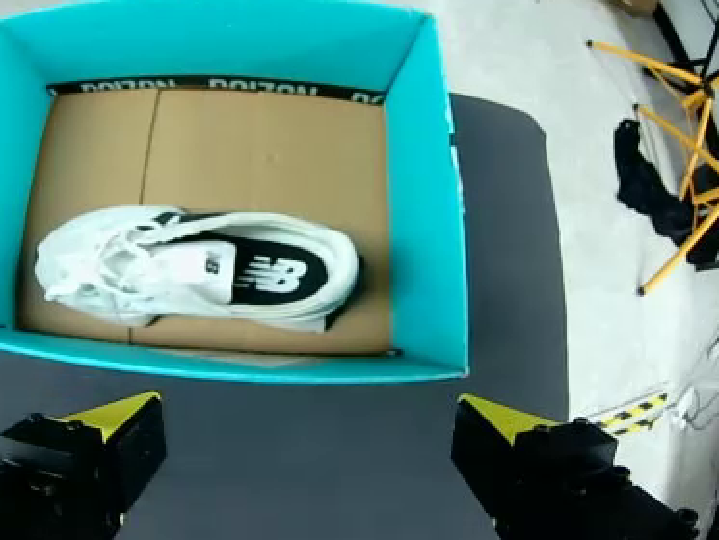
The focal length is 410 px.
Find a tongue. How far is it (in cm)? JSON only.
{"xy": [203, 265], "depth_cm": 29.6}
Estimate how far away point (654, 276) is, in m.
1.25
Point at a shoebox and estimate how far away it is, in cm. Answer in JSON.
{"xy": [301, 107], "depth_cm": 41.8}
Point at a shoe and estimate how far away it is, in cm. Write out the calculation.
Location: (130, 265)
Endpoints: (195, 315), (198, 215)
Apparent size = √((198 - 195)² + (315 - 215)²) = 100 px
True size ≈ 7.8 cm
Distance = focal length × true size / apparent size = 410 × 7.8 / 100 = 32.0 cm
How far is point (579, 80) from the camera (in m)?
1.47
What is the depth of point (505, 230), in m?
0.43
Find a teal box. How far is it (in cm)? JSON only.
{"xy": [367, 53], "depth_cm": 34.5}
